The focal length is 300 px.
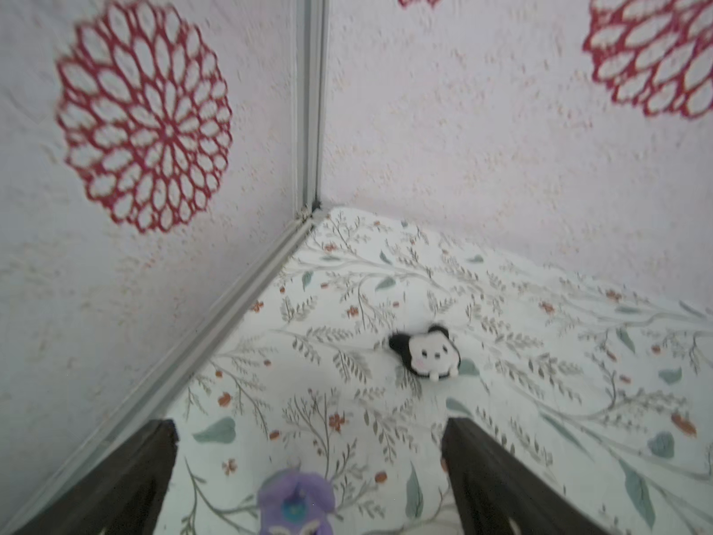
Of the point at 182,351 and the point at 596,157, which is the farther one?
the point at 596,157

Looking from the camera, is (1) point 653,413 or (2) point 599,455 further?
(1) point 653,413

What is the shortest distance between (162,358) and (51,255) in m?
0.143

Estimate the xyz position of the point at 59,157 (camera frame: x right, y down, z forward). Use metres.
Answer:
(-0.193, -0.067, 0.169)

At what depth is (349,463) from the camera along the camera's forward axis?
0.719 ft

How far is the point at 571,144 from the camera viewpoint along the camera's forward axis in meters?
0.382

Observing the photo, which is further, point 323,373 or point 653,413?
point 653,413

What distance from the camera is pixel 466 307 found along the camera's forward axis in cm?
34.3

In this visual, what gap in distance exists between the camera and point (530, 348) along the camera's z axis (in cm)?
31.6

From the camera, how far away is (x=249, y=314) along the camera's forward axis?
0.300 m

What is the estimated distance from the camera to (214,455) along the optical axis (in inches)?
8.15

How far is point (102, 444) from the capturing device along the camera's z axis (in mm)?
205

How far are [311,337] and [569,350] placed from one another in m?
0.251

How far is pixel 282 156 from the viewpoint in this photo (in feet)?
1.366

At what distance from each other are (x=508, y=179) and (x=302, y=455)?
0.391 metres

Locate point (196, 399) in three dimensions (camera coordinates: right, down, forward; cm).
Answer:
(-13.3, 10.2, 23.2)

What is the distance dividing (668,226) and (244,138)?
50.7 cm
